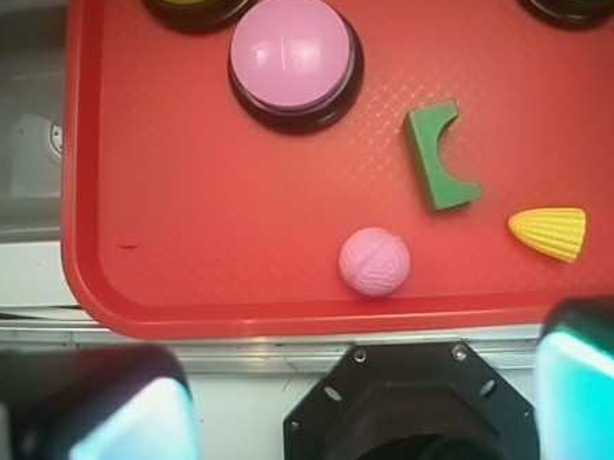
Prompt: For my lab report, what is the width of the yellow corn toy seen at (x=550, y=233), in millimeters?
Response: approximately 29 mm

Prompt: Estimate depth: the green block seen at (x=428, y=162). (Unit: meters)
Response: approximately 0.269 m

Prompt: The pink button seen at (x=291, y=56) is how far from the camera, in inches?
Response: approximately 10.5 in

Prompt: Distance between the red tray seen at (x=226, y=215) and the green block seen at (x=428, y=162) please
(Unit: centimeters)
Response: approximately 13.1 cm

